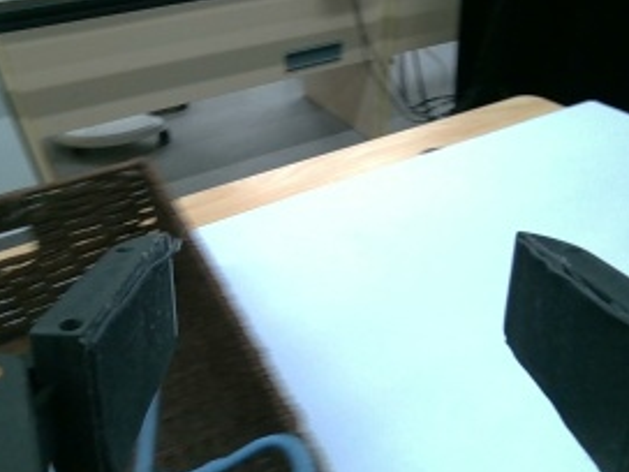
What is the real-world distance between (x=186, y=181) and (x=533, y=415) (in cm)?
153.9

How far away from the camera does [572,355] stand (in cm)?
8.5

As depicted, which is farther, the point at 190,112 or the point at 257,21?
the point at 190,112

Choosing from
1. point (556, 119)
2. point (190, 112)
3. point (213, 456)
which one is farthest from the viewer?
point (190, 112)

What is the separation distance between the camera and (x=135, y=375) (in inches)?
3.17

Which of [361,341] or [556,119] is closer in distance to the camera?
[361,341]

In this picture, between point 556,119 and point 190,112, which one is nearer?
point 556,119

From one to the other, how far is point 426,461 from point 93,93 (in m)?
1.355

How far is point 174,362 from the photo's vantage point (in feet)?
1.173

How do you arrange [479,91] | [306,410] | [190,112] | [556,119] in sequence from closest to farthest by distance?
[306,410], [556,119], [479,91], [190,112]

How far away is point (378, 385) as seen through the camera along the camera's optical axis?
34.6 centimetres

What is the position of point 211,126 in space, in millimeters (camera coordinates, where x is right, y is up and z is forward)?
(-427, 455, 2060)

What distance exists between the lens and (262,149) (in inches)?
74.34

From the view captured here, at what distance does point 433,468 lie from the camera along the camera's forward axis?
299 mm

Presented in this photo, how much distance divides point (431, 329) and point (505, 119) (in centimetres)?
43.9

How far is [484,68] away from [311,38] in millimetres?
642

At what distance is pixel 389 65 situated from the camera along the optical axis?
186.5 cm

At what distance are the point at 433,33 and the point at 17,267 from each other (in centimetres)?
188.0

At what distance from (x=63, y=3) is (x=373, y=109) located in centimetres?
121.2

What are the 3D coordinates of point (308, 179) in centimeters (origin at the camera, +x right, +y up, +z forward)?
(-0.8, 6.8, 60.3)

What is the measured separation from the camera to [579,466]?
29.9 cm

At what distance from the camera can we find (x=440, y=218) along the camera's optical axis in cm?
50.0

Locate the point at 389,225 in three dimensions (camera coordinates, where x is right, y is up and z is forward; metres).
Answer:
(0.072, 0.010, 0.493)
